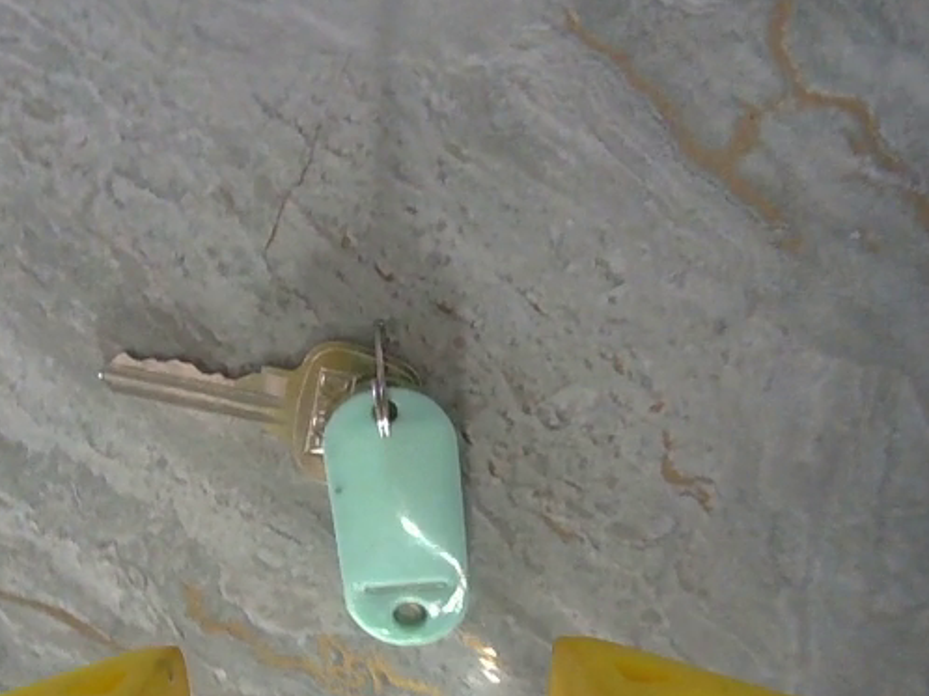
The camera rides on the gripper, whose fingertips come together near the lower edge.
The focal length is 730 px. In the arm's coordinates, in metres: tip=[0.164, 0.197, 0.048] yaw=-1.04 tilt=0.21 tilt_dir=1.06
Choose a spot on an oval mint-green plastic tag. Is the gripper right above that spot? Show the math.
Oval mint-green plastic tag: pixel (396, 508)
Going straight down, the gripper lands at: (385, 577)
Offset right in the image ≈ 0.003 m
Offset up in the image ≈ 0.012 m
Image right, in the arm's axes = (cos(yaw), sin(yaw)) = (cos(-1.04), sin(-1.04)) = (0.506, -0.862)
Image up, in the arm's axes = (-sin(yaw), cos(yaw)) = (0.862, 0.506)
Move = offset right · image right + offset up · image up = 0.003 · (0.506, -0.862) + 0.012 · (0.862, 0.506) = (0.012, 0.003) m
New position = tip + move = (0.164, 0.197) + (0.012, 0.003) = (0.176, 0.200) m
Length of the move = √(0.012² + 0.003²) = 0.012 m
Lined up (within 0.02 m)? 0.012 < 0.02, so yes
